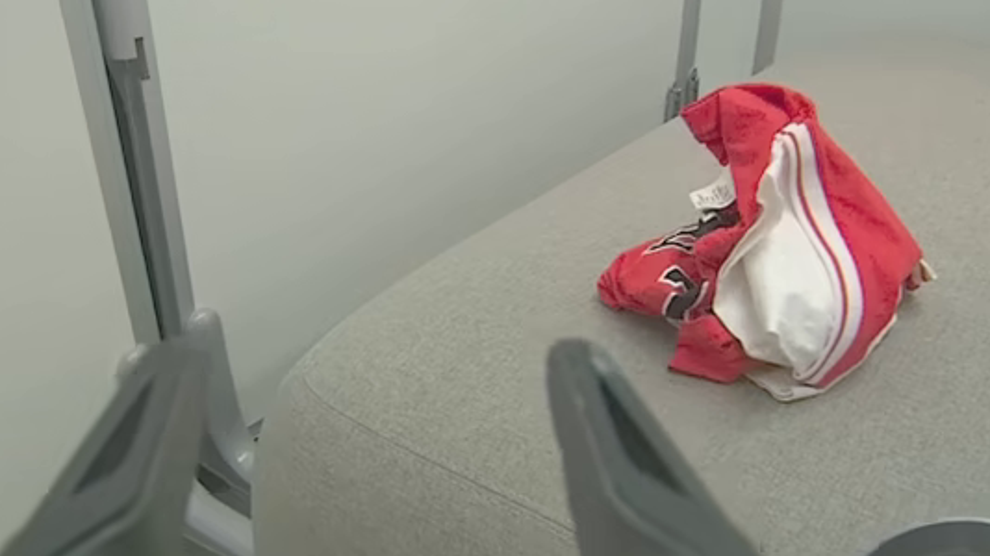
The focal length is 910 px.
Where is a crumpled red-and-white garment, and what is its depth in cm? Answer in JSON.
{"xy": [796, 240], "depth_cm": 48.9}
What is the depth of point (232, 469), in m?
0.91
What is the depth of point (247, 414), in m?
0.96
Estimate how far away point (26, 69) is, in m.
0.66
